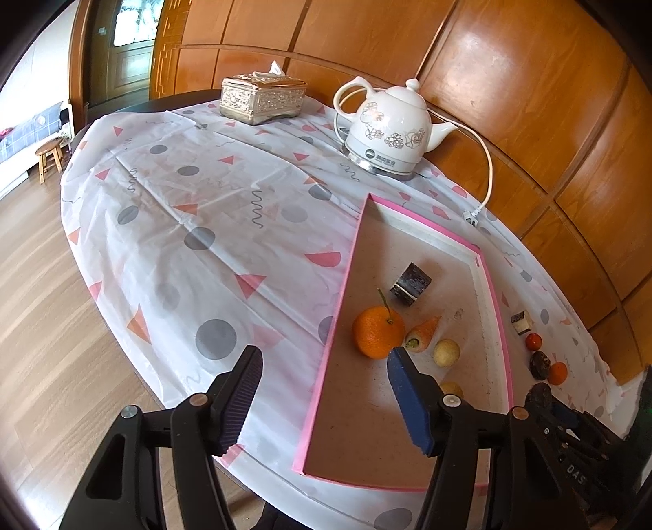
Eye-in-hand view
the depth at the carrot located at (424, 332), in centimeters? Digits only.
19.3
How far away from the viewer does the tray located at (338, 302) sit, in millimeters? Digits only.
177
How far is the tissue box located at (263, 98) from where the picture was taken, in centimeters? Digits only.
38.5
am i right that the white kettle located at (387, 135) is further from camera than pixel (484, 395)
yes
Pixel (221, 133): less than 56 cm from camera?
yes
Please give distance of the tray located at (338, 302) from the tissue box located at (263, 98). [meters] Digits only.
0.451
